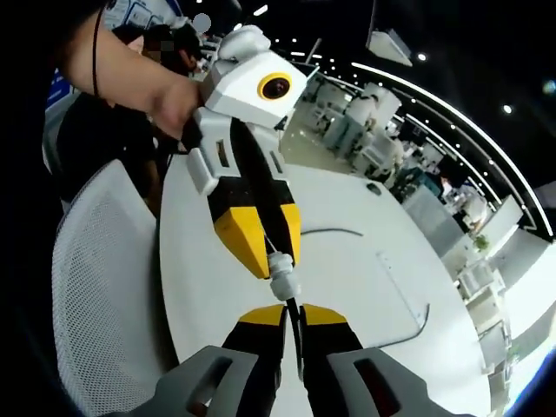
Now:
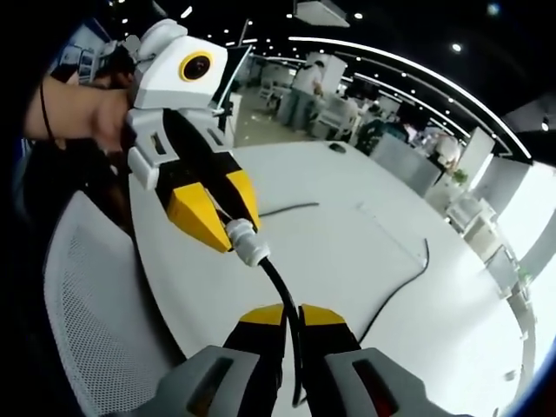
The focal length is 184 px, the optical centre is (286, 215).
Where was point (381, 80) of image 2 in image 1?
[430, 127]
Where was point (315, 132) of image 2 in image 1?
[356, 164]
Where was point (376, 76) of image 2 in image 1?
[427, 122]
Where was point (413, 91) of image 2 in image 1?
[457, 145]
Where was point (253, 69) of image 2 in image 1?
[311, 84]
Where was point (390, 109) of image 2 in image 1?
[432, 158]
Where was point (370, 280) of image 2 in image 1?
[368, 328]
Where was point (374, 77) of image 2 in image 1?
[425, 123]
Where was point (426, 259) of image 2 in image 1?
[424, 321]
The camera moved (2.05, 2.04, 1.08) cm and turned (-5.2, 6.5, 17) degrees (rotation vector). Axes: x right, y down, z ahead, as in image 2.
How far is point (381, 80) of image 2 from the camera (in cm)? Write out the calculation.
In image 1: (430, 127)
Lens distortion: too large to triangulate
Estimated depth ~ 353.3 cm
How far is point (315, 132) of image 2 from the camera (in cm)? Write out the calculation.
In image 1: (356, 164)
Lens distortion: too large to triangulate
Estimated depth ~ 304.9 cm
